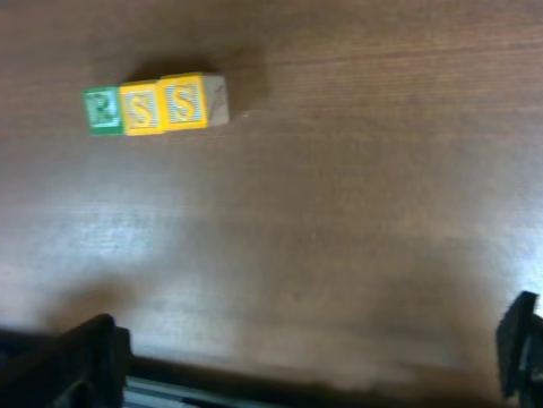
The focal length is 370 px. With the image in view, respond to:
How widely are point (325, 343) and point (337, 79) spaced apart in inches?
7.53

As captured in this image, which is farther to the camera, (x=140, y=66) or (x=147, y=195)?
(x=147, y=195)

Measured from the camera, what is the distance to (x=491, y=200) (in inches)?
8.20

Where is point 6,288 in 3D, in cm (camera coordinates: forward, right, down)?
(39.3, -27.2, 8.7)

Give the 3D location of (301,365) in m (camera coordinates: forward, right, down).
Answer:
(0.292, 0.024, 0.129)

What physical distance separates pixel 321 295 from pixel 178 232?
12.2 centimetres

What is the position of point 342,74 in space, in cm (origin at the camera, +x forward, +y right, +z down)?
(21.7, 4.3, -7.8)

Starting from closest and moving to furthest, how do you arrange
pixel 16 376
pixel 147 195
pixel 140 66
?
pixel 16 376 → pixel 140 66 → pixel 147 195

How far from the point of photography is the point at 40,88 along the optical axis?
0.300 meters

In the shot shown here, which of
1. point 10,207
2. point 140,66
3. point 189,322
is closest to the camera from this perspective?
point 140,66

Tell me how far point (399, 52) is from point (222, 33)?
0.111 meters

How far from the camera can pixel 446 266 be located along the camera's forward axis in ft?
0.751

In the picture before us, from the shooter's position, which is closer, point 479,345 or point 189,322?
point 479,345

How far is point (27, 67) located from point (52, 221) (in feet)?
0.426

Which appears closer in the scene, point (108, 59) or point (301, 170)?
point (301, 170)

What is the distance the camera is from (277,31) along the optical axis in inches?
8.76

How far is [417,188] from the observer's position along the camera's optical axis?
221mm

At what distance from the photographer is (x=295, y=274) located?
26.9 cm

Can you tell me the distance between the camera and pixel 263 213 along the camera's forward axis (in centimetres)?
26.4

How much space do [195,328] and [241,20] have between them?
9.54 inches

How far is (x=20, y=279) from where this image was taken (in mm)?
380

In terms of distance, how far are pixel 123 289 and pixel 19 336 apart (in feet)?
0.562

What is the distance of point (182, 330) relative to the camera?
325mm
